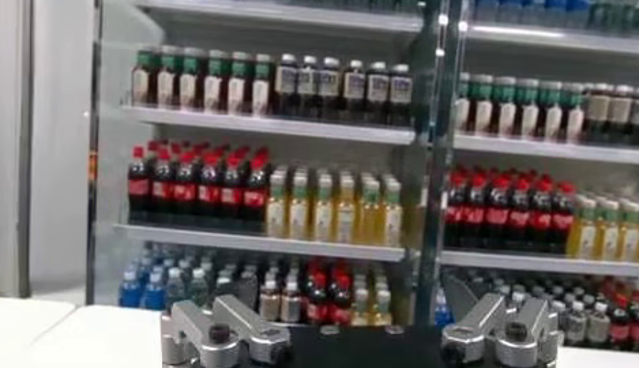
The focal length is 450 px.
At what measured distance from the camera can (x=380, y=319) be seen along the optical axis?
141.2cm

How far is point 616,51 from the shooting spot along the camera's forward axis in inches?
55.42

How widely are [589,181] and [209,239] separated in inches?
56.37

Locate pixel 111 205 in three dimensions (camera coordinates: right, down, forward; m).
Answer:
(-0.643, 0.065, 1.393)

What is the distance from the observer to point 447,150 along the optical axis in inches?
49.81

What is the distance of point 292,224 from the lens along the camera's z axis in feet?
4.537

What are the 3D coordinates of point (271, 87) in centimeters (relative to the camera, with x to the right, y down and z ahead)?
(-14.7, -29.7, 139.0)

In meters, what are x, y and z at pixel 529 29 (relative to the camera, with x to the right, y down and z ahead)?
(0.661, -0.486, 1.390)

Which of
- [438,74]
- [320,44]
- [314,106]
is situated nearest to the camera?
[438,74]

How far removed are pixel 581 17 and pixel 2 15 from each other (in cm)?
223.6

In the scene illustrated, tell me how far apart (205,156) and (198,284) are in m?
0.401

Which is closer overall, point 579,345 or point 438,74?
point 438,74

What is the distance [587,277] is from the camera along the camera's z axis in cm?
160.3

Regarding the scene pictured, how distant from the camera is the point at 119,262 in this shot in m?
1.478

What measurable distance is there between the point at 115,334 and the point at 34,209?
171.3 cm

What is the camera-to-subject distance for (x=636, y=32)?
4.677 ft

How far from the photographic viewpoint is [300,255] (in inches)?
63.79

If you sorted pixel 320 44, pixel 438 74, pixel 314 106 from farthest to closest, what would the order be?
pixel 320 44, pixel 314 106, pixel 438 74

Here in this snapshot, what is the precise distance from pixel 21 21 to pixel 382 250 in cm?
173.9

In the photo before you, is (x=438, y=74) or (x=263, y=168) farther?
(x=263, y=168)

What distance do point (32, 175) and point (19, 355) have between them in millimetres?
1716

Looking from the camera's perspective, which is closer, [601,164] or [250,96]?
[250,96]

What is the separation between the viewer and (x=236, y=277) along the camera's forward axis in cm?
148.4
